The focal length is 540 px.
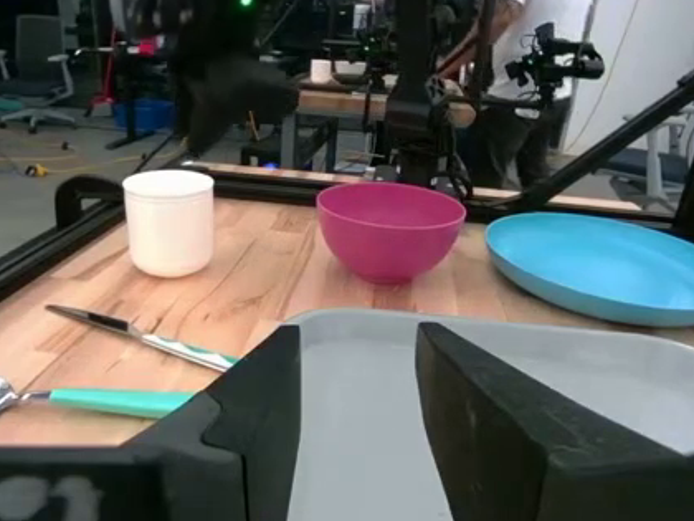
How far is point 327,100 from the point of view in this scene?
73.64 inches

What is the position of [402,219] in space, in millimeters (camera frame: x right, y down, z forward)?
(61, -46, 601)

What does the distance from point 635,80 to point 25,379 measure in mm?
4010

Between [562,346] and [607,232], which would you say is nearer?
[562,346]

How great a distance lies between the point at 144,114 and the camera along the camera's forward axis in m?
4.252

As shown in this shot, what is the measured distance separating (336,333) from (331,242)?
0.383 feet

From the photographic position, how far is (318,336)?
0.425 m

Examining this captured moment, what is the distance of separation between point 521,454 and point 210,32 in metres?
0.389

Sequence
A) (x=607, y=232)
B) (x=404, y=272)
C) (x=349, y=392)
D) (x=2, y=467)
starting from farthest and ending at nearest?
(x=607, y=232), (x=404, y=272), (x=349, y=392), (x=2, y=467)

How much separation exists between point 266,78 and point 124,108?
4.408 metres

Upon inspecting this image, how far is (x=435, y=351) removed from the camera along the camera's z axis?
0.093 m

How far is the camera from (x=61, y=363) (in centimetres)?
37.8

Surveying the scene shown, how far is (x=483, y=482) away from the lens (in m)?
0.078

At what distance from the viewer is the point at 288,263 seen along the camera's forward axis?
569mm

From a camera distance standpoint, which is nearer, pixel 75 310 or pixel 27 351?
pixel 27 351

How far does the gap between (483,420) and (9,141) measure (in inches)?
189.28

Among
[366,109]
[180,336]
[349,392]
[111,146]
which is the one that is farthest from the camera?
[111,146]

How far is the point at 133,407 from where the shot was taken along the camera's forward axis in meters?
0.327

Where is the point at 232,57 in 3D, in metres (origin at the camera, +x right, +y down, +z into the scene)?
(-0.086, -0.151, 0.392)

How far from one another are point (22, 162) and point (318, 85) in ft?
8.560

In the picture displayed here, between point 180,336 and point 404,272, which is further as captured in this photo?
point 404,272

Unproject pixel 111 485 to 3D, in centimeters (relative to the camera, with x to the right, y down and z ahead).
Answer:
(-1.6, 1.5, 3.5)

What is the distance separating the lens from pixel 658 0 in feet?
11.049
